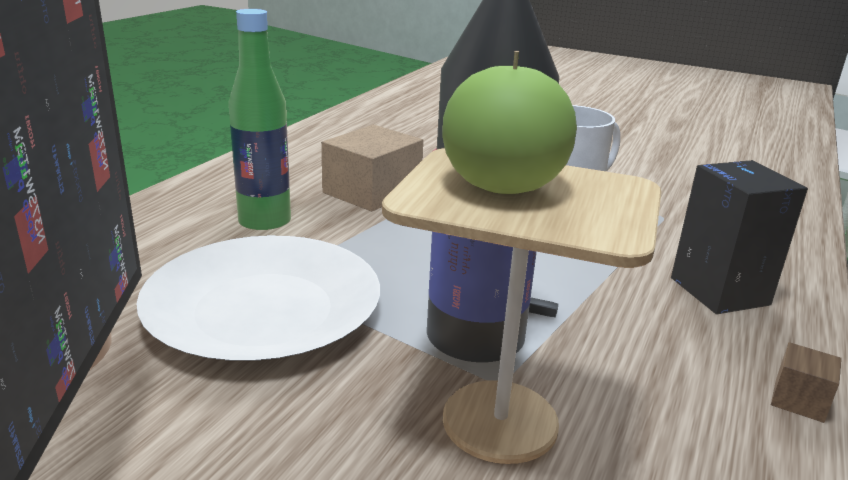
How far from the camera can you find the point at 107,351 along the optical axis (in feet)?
1.923

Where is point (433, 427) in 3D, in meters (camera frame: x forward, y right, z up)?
(0.523, 0.007, -0.138)

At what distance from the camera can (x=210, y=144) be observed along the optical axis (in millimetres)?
3230

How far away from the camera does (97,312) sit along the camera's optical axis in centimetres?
41.1

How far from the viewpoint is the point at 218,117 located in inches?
141.03

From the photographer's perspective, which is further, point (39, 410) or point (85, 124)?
point (85, 124)

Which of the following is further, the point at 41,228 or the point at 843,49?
the point at 843,49

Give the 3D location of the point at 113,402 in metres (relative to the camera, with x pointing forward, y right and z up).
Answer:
(0.532, -0.232, -0.121)

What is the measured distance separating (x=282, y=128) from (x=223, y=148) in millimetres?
2560

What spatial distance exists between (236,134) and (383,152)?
17.4 centimetres

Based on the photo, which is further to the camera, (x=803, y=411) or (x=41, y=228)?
(x=803, y=411)

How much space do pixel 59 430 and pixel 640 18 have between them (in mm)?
1513

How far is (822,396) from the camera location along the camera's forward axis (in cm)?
53.9

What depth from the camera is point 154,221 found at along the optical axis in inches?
31.62

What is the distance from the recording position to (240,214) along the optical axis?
79.8cm

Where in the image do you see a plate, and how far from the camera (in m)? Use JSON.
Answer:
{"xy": [258, 297], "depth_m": 0.663}

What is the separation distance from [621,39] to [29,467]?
1.606m

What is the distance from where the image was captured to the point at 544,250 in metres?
0.390
